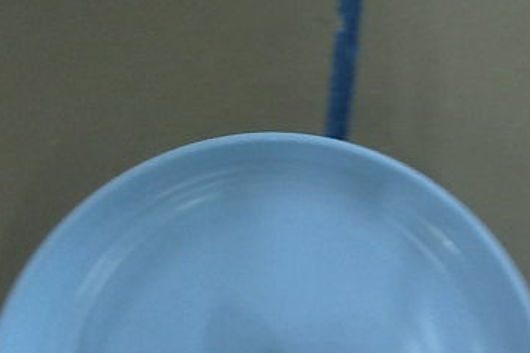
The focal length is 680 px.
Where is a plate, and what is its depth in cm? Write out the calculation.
Position in the image: (301, 256)
Endpoints: (12, 292), (527, 292)
Size in pixels = 527 - 12 = 515 px
Actual size ≈ 17.7 cm
Distance = focal length * actual size / size in pixels = 680 * 17.7 / 515 = 23.4 cm
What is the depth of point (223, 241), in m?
0.256
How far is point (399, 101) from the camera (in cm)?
26.2
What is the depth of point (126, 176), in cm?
23.6
